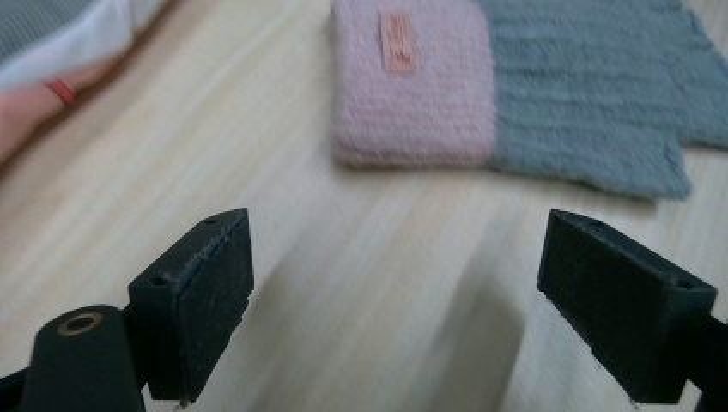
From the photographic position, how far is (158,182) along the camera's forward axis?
123 mm

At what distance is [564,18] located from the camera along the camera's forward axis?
0.481 ft

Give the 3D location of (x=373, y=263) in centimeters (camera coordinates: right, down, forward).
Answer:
(0.3, 1.8, 11.3)

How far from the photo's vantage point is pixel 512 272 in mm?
113

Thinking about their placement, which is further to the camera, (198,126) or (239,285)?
(198,126)

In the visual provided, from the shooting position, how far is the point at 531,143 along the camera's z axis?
0.127 metres

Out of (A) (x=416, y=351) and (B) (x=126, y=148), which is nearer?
(A) (x=416, y=351)

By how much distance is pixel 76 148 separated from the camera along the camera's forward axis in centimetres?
12.8

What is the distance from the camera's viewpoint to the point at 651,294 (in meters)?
0.063

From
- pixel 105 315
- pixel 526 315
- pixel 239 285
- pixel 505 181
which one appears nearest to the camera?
pixel 105 315

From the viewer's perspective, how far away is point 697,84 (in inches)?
5.81

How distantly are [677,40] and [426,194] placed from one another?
135 millimetres

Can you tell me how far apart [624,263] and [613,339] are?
1.5 centimetres

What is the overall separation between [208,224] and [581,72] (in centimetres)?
14.0

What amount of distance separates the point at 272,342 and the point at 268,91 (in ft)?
0.299

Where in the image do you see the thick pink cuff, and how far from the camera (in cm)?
(411,86), 12.5 cm

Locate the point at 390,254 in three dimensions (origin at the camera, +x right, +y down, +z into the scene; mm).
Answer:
(9, 15, 114)

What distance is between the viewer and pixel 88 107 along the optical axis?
0.446ft
